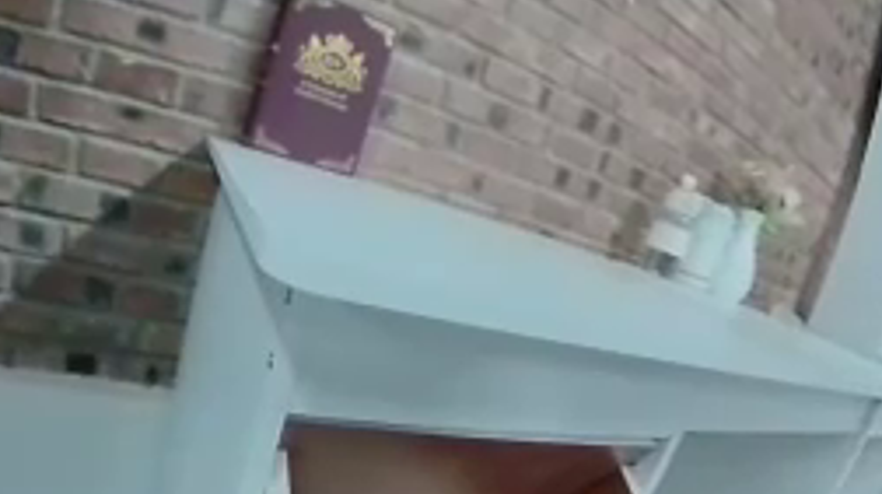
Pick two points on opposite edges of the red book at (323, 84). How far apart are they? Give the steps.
Actual size ~ 15.5 cm
Opposite edges: (264, 66), (374, 100)
Apparent size = sqrt((374 - 264)**2 + (100 - 66)**2) = 115 px
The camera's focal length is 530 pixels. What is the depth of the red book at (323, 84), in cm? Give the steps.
Depth = focal length * actual size / apparent size = 530 * 15.5 / 115 = 71.4 cm
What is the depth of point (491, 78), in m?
0.828
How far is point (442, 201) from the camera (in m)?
0.862
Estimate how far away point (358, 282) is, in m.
0.175
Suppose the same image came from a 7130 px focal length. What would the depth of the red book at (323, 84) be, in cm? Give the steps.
Depth = focal length * actual size / apparent size = 7130 * 15.5 / 115 = 961.0 cm
